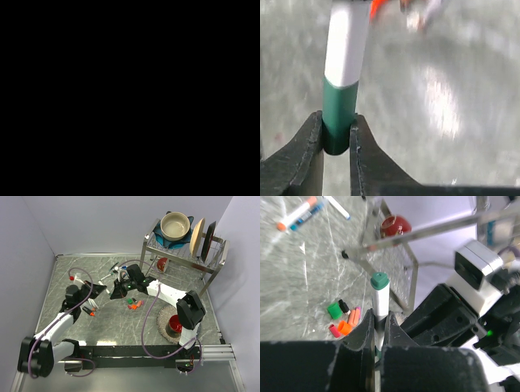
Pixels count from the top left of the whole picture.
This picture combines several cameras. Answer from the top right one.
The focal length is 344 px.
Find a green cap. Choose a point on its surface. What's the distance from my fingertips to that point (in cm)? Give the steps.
Where the fingertips would meet: pixel (337, 122), depth: about 14.9 cm
Green cap: pixel (341, 101), depth: about 12.5 cm
Ahead = object depth - fingertip depth = 12.5 - 14.9 = -2.4 cm
Right of the fingertips: about 0.3 cm
Down from the fingertips: about -1.1 cm
Straight-line distance = sqrt(ahead^2 + right^2 + down^2) = sqrt((-2.4)^2 + 0.3^2 + (-1.1)^2) = 2.7 cm
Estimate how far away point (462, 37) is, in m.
0.284
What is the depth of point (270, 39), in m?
0.412
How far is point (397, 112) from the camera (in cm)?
30.9
